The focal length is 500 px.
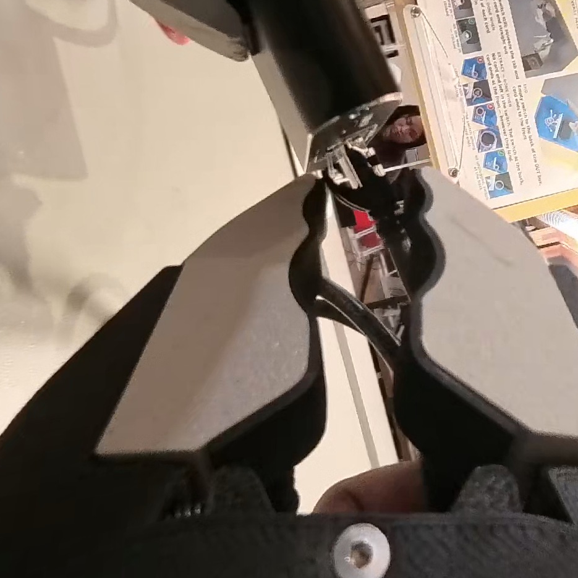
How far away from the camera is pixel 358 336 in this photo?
65.7 centimetres

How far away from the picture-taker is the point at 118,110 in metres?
0.204

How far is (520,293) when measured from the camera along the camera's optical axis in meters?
0.083

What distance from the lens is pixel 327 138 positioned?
0.325 ft

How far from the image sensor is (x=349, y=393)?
0.518m

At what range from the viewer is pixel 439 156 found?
554mm

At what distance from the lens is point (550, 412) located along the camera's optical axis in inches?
2.59

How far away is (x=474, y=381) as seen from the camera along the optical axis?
0.071m

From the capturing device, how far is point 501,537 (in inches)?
2.08

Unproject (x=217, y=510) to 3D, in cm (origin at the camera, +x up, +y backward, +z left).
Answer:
(-2.4, -6.4, 0.7)
